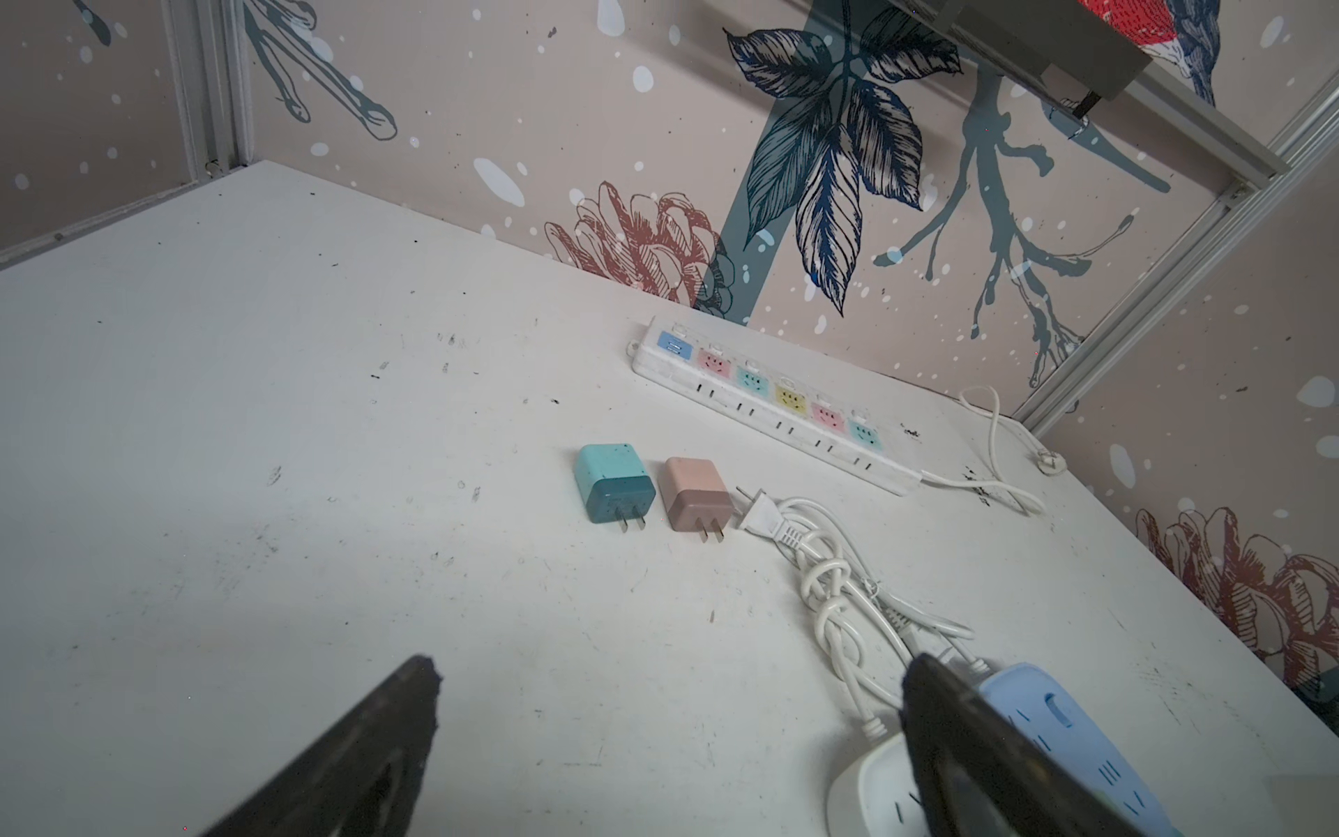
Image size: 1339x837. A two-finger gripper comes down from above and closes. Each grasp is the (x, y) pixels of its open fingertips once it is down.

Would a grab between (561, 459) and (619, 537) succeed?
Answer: Yes

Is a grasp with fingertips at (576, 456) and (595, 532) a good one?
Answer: Yes

